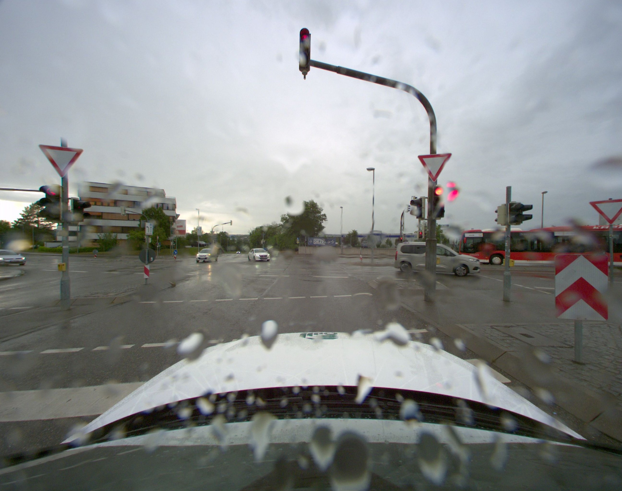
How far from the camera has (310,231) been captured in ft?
158

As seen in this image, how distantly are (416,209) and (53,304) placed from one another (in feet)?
34.0

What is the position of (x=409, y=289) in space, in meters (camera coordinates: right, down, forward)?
(3.03, 1.44, 7.48)

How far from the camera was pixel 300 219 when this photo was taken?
49.8 m

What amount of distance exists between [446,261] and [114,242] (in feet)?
215

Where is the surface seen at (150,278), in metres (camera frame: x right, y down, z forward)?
(-6.31, 1.32, 8.93)

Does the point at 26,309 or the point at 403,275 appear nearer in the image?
the point at 26,309

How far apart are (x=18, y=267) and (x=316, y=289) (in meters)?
30.2

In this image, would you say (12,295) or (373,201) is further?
(373,201)

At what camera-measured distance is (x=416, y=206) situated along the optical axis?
21.4ft

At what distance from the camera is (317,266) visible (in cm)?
1755

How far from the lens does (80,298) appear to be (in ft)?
21.8

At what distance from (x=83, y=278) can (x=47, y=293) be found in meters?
5.11

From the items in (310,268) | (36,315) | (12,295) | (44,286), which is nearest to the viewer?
(36,315)

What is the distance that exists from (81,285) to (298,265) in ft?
40.7

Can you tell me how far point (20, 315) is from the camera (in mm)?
5388

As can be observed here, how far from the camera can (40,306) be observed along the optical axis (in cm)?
643

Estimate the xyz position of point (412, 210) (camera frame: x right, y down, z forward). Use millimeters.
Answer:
(2703, -930, 6449)

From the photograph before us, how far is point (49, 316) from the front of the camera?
5323mm

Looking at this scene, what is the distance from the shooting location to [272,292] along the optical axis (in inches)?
306

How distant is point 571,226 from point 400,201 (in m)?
20.2

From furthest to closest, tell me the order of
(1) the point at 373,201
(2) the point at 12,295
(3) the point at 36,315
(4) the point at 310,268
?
(1) the point at 373,201 → (4) the point at 310,268 → (2) the point at 12,295 → (3) the point at 36,315

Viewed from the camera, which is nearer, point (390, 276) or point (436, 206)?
point (436, 206)
